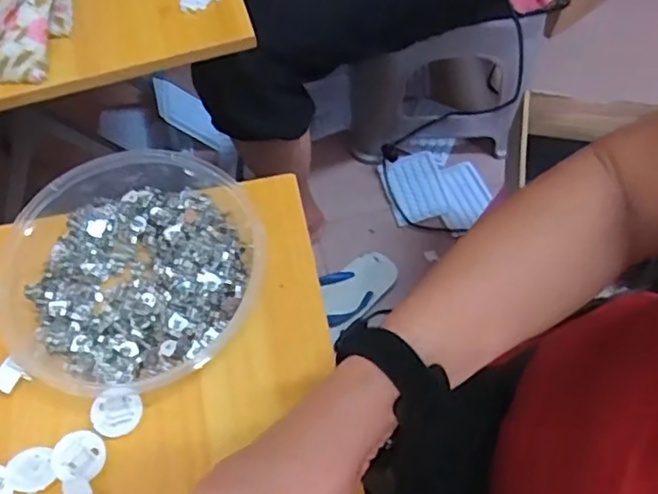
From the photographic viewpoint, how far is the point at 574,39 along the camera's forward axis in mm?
1258

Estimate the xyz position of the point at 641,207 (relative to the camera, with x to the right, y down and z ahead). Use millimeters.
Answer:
(163, -20, 329)

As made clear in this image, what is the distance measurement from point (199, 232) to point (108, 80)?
0.228 m

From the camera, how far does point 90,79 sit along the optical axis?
1.818 feet

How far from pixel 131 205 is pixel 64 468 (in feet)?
0.644

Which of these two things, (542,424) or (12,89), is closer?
(542,424)

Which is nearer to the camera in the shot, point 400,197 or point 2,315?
point 2,315

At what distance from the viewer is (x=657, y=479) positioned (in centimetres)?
29.8

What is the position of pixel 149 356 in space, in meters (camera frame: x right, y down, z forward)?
(-0.124, 0.075, 0.405)

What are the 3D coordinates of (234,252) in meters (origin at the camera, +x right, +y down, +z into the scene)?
(-0.069, 0.004, 0.431)

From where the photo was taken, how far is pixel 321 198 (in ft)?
3.364

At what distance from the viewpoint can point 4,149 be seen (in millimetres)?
1022

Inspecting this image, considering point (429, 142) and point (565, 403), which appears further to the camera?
point (429, 142)

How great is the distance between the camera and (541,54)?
1.265m

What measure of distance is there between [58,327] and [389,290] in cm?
62.3

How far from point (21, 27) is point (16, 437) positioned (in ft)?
1.223

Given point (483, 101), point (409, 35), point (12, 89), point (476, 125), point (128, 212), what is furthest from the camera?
point (483, 101)

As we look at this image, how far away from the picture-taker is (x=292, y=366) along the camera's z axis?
1.362 feet

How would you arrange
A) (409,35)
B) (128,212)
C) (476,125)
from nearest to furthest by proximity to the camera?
(128,212) → (409,35) → (476,125)

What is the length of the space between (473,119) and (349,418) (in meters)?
0.808

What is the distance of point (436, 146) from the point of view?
1.113 m

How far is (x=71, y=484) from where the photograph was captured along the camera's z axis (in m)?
0.363

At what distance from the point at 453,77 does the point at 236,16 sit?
0.659 metres
